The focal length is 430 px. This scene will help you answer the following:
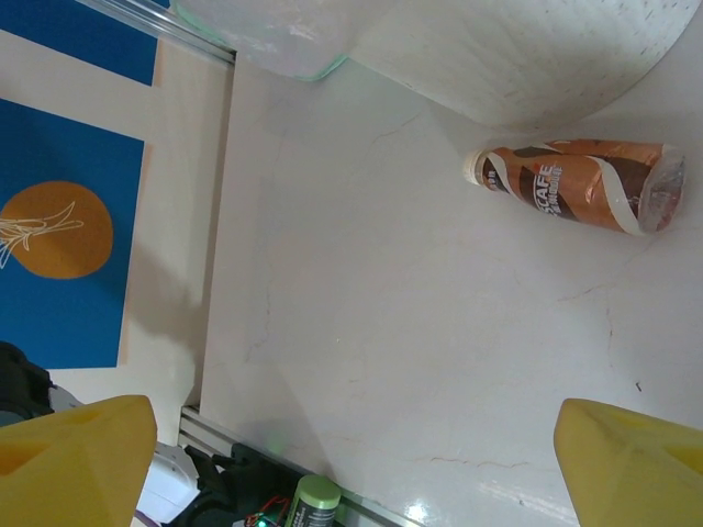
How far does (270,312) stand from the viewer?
0.64 metres

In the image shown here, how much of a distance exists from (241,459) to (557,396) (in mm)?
467

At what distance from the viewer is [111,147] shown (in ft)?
2.49

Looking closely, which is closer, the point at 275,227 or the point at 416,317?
the point at 416,317

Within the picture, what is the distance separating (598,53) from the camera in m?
0.26

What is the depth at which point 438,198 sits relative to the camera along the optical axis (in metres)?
0.44

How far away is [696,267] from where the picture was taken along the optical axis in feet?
0.92

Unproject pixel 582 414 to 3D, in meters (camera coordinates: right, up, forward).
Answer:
(0.046, -0.030, 0.084)

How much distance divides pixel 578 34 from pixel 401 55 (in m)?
0.10

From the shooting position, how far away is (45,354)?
0.68 meters

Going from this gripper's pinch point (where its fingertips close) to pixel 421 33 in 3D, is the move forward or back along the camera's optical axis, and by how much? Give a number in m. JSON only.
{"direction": "forward", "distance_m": 0.114}

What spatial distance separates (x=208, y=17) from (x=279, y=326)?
0.48m

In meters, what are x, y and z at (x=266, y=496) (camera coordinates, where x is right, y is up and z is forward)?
(-0.106, -0.299, 0.550)

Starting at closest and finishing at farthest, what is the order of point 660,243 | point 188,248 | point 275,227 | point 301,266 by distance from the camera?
point 660,243
point 301,266
point 275,227
point 188,248

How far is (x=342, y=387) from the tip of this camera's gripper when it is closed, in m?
0.43

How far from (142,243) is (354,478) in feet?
1.86

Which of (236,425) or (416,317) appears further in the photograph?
(236,425)

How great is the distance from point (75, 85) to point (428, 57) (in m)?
0.74

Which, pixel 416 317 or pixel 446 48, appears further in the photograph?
pixel 416 317

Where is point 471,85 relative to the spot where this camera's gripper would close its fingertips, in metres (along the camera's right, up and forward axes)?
(0.072, 0.140, 0.162)

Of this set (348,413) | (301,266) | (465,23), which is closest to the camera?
(465,23)

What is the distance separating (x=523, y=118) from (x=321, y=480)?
42.8 centimetres

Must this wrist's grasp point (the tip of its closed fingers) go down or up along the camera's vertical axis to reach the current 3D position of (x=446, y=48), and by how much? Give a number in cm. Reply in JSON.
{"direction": "up", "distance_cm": 14.5}

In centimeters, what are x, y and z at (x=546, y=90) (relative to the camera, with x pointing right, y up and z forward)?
(12.7, 11.2, 27.6)

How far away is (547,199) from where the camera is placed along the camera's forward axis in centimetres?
30.5

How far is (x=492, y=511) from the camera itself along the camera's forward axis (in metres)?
0.36

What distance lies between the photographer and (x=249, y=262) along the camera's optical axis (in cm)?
71.1
